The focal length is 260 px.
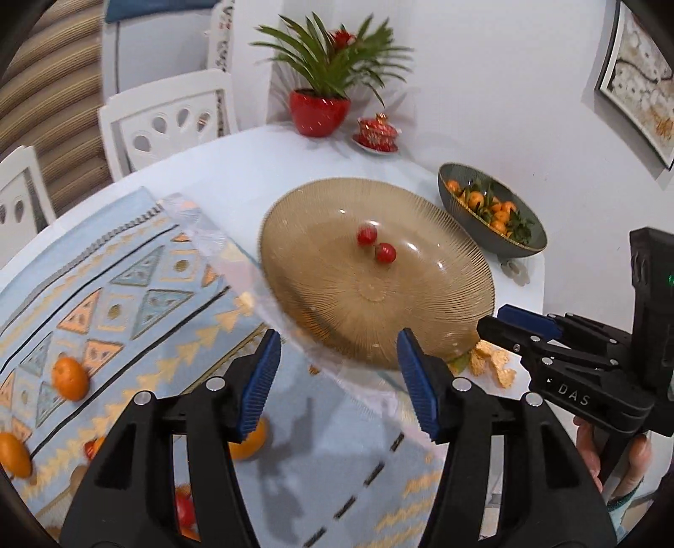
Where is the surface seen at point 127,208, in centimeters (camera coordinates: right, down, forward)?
(-34.8, -10.2, 31.7)

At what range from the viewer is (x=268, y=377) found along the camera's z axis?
91 mm

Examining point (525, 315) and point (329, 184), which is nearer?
point (525, 315)

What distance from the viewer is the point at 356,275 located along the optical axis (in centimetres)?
32.8

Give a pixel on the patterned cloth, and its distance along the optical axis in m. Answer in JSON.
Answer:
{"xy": [139, 295], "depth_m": 0.229}

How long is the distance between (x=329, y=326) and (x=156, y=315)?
18.9 cm

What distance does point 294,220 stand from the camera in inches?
11.87

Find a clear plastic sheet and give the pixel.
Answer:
(210,240)

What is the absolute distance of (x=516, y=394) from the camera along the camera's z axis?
9.98 inches

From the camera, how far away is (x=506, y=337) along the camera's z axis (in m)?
0.142

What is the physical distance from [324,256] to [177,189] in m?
0.293

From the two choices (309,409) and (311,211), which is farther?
(311,211)

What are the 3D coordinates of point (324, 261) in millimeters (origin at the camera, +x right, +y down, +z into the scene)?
(-16, -11, 326)

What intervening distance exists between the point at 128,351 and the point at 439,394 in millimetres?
274

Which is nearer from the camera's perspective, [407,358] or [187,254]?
[407,358]

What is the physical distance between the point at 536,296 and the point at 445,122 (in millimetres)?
447

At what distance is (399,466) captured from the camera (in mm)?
179

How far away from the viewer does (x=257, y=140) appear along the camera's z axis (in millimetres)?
547

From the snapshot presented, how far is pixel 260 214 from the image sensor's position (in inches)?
14.69
